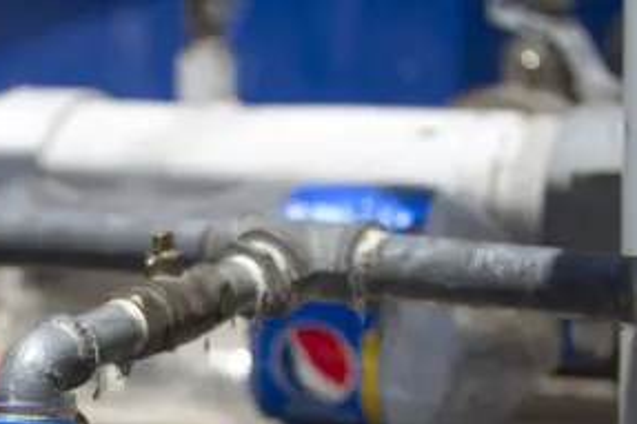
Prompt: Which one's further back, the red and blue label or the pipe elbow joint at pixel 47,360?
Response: the red and blue label

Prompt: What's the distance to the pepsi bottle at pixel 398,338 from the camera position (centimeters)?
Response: about 156 cm

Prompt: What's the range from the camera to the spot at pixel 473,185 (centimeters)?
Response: about 156 cm

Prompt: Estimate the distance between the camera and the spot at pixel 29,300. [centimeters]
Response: about 172 cm

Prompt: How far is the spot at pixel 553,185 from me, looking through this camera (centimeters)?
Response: about 152 cm

